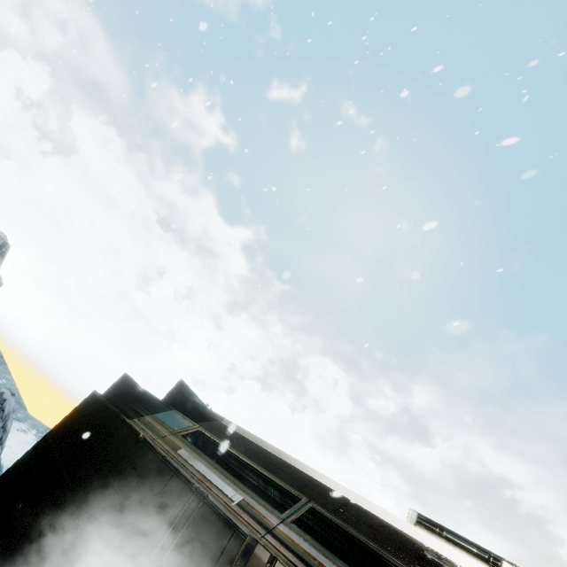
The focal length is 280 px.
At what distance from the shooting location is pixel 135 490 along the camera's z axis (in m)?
5.34

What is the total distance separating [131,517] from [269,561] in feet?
8.83

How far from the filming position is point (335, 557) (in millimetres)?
3996

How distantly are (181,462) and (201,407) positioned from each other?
515 centimetres

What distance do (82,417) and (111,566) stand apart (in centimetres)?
456

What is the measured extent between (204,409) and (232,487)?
5.86 meters

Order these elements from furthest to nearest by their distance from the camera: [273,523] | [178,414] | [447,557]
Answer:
[178,414], [447,557], [273,523]

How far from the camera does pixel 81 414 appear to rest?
8.04 meters

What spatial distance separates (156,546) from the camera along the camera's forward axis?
4398 mm

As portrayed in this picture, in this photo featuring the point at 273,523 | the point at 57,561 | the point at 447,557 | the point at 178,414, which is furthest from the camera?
the point at 178,414

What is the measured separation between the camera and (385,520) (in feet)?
19.7

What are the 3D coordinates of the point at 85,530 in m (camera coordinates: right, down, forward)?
(-3.56, 4.44, 5.10)

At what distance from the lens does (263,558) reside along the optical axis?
3.94 meters

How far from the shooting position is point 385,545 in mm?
5090

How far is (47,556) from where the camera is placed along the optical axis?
16.3 ft

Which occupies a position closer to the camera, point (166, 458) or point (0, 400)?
point (166, 458)

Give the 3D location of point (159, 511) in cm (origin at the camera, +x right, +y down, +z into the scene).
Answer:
(-210, 388, 482)

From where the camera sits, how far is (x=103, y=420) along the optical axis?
24.4 feet

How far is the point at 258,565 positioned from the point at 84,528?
11.6 ft

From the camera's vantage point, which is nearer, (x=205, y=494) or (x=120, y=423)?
(x=205, y=494)

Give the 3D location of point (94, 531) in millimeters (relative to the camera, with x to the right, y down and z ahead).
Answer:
(-3346, 4381, 5016)

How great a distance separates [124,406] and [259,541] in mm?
5968
